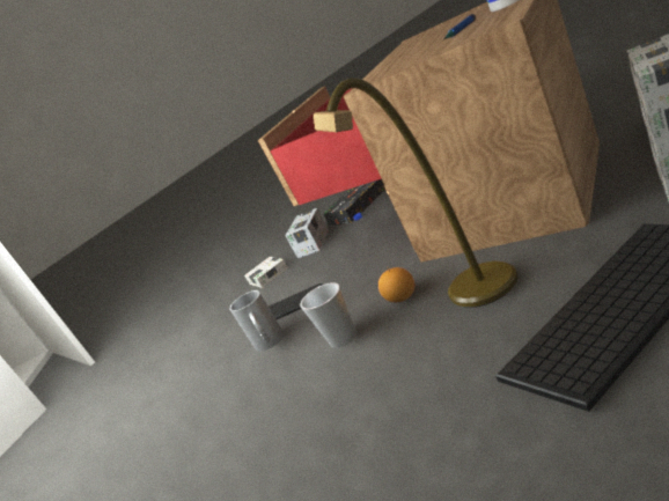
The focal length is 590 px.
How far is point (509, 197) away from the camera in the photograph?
3.347 feet

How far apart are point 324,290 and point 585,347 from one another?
0.457 metres

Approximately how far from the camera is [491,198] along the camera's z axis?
1.034 metres

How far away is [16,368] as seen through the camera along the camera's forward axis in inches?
69.02

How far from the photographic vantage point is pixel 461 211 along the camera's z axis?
1.069 metres

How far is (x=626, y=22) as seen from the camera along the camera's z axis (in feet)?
6.463

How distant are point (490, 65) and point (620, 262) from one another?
0.350m

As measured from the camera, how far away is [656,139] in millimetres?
877

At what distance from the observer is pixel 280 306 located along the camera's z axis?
4.158 feet

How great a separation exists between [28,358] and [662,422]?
173.8 centimetres

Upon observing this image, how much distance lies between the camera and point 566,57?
3.678ft

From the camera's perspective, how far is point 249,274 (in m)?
1.472

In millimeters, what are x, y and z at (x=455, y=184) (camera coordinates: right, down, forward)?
(211, -114, 1046)

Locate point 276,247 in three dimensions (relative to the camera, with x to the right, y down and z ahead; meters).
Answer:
(-0.166, -0.008, 1.658)

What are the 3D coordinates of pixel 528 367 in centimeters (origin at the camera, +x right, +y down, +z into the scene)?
(24.1, 14.6, 73.3)
